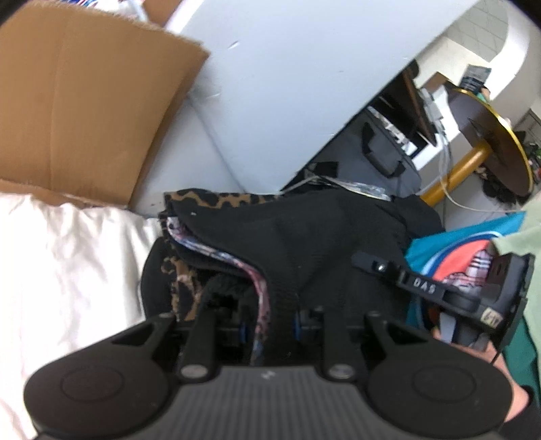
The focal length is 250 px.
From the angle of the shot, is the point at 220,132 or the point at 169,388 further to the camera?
the point at 220,132

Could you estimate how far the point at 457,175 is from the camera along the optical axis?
0.79 meters

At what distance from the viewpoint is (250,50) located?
18.8cm

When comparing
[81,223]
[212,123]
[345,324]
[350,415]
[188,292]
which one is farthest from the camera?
[212,123]

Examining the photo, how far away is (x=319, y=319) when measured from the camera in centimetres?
9.4

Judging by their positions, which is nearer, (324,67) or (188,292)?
(188,292)

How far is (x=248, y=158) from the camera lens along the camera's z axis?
0.964 feet

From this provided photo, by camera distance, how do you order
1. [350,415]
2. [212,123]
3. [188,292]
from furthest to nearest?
[212,123], [188,292], [350,415]

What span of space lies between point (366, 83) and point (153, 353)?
12.37 inches

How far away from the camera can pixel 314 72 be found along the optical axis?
0.713ft

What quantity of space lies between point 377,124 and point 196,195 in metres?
0.49

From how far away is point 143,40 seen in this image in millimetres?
122

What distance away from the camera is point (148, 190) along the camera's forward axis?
0.27 metres

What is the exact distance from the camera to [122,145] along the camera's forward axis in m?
0.20

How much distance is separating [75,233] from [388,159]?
63.5 centimetres

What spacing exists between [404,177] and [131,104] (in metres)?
0.64

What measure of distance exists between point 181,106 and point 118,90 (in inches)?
2.92

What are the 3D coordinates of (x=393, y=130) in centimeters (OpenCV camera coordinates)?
(34.2, -28.0, 56.7)

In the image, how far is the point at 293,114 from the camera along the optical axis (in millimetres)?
256

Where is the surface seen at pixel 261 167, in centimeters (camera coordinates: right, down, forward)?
(-0.8, -8.4, 31.0)

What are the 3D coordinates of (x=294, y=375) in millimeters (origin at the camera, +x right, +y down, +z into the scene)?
(7, 36, 55)

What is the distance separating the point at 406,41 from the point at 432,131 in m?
0.39

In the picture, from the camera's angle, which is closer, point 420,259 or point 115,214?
point 115,214
